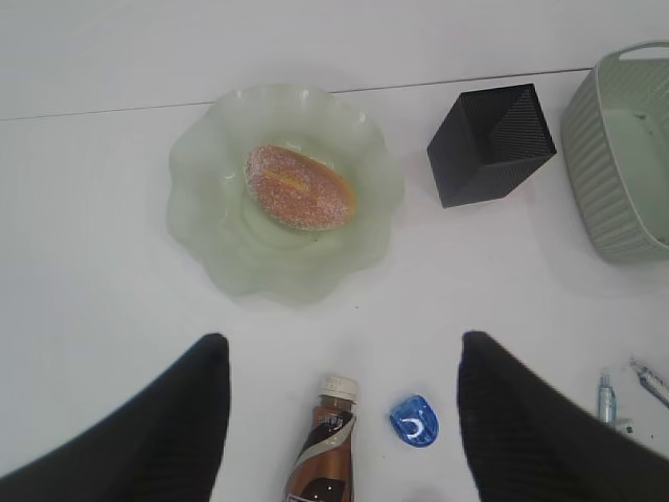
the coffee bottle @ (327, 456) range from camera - 41.5 cm.
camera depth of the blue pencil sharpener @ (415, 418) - 45.8 cm.
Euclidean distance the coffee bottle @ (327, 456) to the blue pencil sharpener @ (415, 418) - 9.0 cm.
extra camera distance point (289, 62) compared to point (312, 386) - 10.0 cm.
